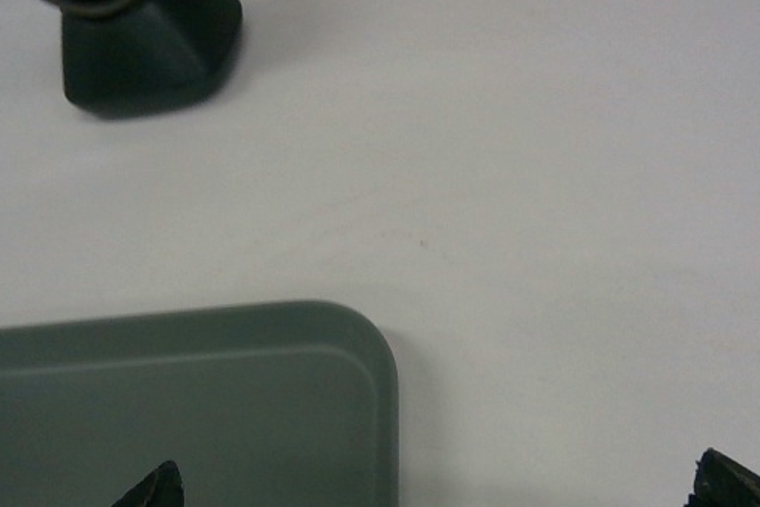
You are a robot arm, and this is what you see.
Query: Looking at the gripper, is the tray located at (42,421) off to its left or its right? Tell me briefly.
Result: Left, that's it.
Query: how much further does the gripper need to advance to be level with the tray located at (42,421)
Answer in a sentence.
Result: That'd be 10.2 centimetres.
